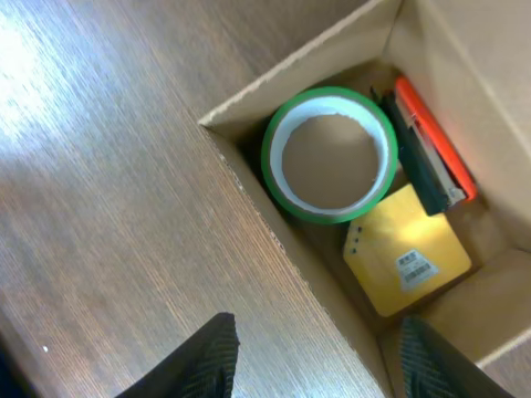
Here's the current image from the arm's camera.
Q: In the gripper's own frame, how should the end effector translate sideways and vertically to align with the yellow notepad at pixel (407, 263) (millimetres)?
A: 64 millimetres to the right and 85 millimetres down
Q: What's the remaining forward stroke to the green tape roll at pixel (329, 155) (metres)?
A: 0.203 metres
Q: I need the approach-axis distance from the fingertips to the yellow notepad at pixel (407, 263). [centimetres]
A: 15.2 centimetres
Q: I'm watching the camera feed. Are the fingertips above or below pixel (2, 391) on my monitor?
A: above
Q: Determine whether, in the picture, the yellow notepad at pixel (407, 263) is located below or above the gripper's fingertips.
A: above
